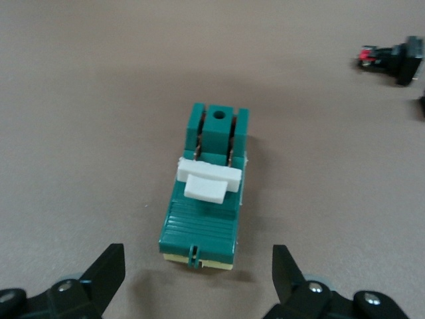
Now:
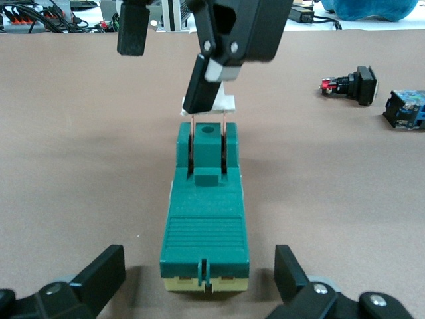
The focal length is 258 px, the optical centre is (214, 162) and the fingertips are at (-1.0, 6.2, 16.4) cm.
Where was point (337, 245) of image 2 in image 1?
[337, 238]
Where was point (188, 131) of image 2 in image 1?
[200, 115]
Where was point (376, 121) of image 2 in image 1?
[407, 108]
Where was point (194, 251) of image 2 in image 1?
[188, 238]
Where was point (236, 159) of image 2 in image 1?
[242, 149]
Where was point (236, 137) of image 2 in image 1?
[246, 126]
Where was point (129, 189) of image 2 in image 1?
[142, 157]
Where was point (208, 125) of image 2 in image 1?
[220, 110]
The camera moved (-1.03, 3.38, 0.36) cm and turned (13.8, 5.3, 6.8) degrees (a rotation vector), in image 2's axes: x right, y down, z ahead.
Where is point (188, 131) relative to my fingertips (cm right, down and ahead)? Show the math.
In image 1: (200, 115)
Lens distortion: small
With the camera's turn undone = (200, 115) rotated by (-13.8, -5.3, -6.8) degrees = (174, 181)
Disparity in y = 181 − 131 = 50 px
Pixels from centre = 181 − 162 = 19 px
Depth = (focal length × move down − pixels from centre × move ahead) ÷ disparity = (258 × 3.38 − 19 × 0.36) ÷ 50 = (872.04 − 6.84) ÷ 50 = 865.2 ÷ 50 = 17.3 cm
Right of the camera = (x − centre x) × depth ÷ focal length = (188 − 214) × 17.3 ÷ 258 = -1.7 cm
Down from the camera = (y − centre y) × depth ÷ focal length = (131 − 162) × 17.3 ÷ 258 = -2.1 cm
Offset = (right, down, depth) − fingertips = (-1.7, -2.1, 17.3) − (-1.0, 6.2, 16.4) = (-0.7, -8.3, 0.9) cm
Between the fingers? no
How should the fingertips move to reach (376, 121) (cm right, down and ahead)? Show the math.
In image 1: (407, 108)
Lens distortion: small
With the camera's turn undone = (407, 108) rotated by (-13.8, -5.3, -6.8) degrees = (364, 153)
Disparity in y = 153 − 121 = 32 px
Pixels from centre = 153 − 162 = -9 px
Depth = (focal length × move down − pixels from centre × move ahead) ÷ disparity = (258 × 3.38 − (-9) × 0.36) ÷ 32 = (872.04 − (-3.24)) ÷ 32 = 875.28 ÷ 32 = 27.4 cm
Right of the camera ≈ 17.5 cm
Down from the camera ≈ -4.3 cm
Offset = (right, down, depth) − fingertips = (17.5, -4.3, 27.4) − (-1.0, 6.2, 16.4) = (18.5, -10.5, 11.0) cm
Between the fingers? no
